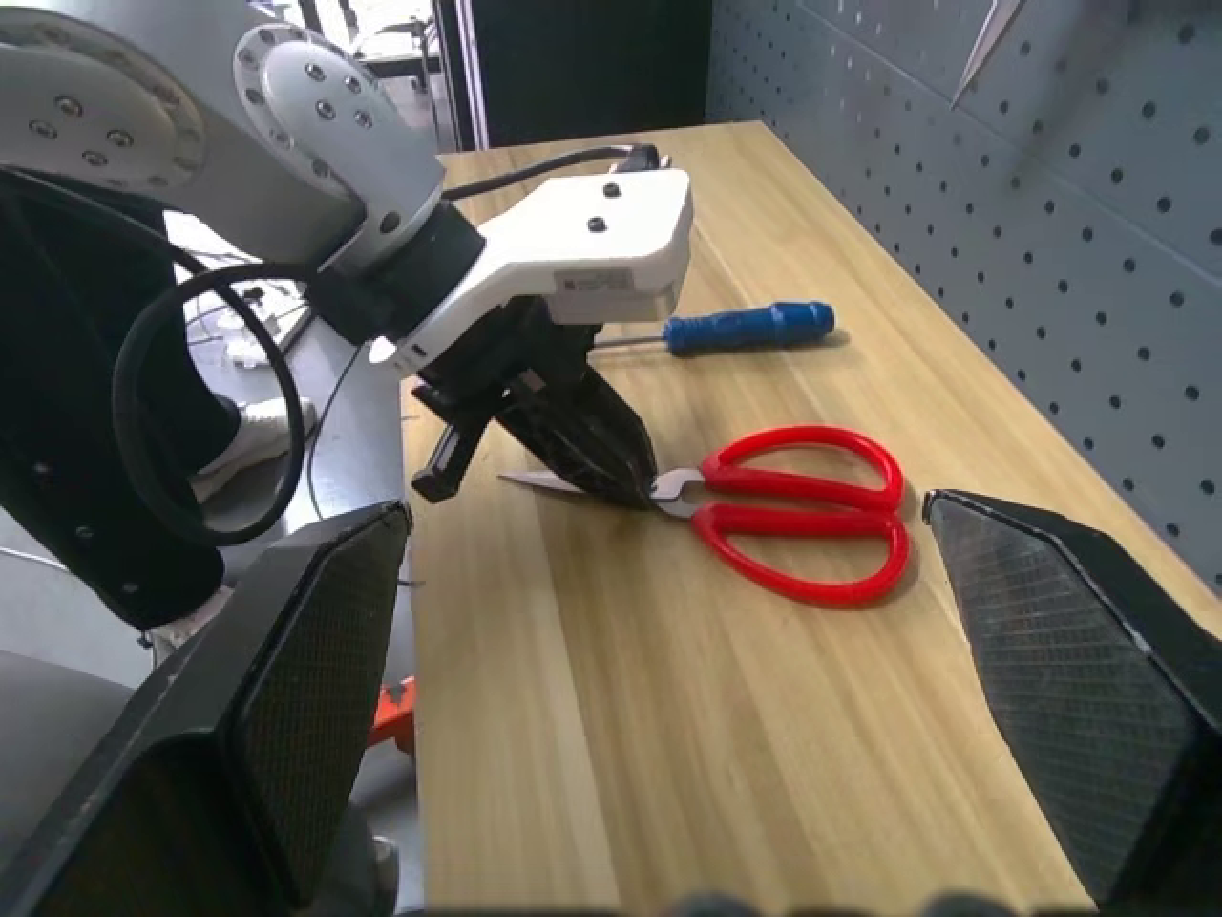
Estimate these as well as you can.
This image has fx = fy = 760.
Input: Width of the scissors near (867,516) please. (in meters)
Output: 0.088
